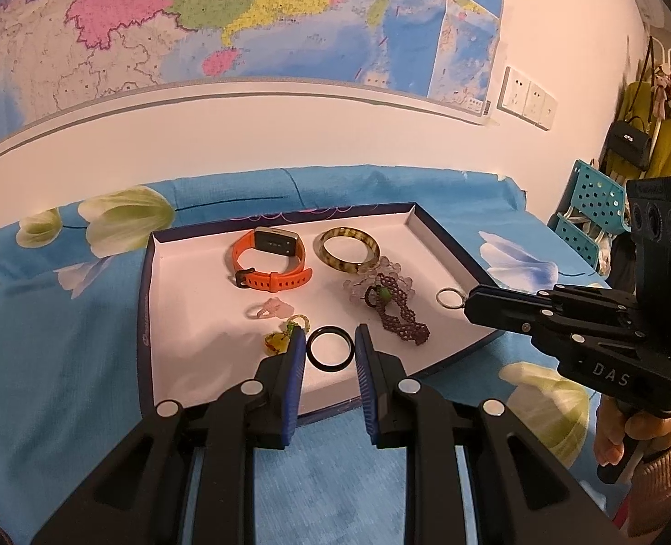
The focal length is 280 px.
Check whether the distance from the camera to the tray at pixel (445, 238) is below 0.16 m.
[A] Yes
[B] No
B
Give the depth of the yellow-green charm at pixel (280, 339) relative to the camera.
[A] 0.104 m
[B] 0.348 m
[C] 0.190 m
C
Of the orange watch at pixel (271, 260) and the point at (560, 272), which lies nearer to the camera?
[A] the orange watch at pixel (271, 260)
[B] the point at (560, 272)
A
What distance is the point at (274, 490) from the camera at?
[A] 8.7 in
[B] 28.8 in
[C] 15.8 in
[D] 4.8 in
D
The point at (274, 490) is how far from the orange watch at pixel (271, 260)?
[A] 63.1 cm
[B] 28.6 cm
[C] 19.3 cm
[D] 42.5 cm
C
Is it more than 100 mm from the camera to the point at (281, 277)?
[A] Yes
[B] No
A
